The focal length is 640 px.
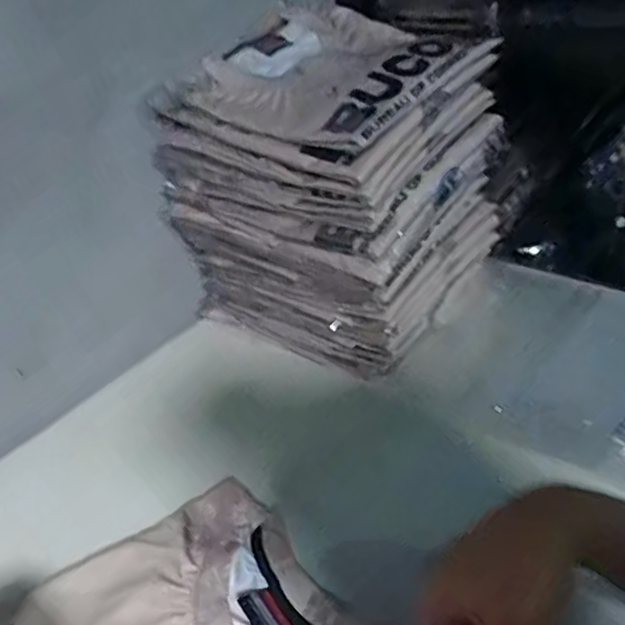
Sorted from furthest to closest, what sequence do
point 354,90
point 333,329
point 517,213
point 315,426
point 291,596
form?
point 517,213, point 333,329, point 315,426, point 354,90, point 291,596

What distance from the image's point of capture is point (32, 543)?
60.1 cm

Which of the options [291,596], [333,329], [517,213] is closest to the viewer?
[291,596]

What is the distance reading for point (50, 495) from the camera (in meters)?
0.618

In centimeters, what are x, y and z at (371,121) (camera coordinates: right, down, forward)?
(4.8, -15.5, 52.7)

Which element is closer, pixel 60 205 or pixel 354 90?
pixel 354 90

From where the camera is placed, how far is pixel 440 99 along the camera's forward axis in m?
0.580

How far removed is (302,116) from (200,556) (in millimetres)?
367

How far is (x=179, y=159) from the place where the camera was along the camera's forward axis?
645 millimetres

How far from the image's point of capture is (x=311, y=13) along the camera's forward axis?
28.19 inches

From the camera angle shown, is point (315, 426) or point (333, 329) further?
point (333, 329)

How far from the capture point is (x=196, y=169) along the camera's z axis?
64.1 cm

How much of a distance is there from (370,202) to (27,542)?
17.68 inches

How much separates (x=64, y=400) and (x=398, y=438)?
33.8cm

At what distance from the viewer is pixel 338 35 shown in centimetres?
68.7

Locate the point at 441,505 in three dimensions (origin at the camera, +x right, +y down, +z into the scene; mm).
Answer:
(110, 165, 545)

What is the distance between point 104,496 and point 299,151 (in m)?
0.381

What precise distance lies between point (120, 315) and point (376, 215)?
0.973 ft

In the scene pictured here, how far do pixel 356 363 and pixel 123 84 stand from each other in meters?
0.361

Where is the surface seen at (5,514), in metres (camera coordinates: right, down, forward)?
(-0.291, 0.192, 0.601)

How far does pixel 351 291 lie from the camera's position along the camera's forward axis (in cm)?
62.4

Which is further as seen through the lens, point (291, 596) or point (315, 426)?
point (315, 426)

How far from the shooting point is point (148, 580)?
465 mm
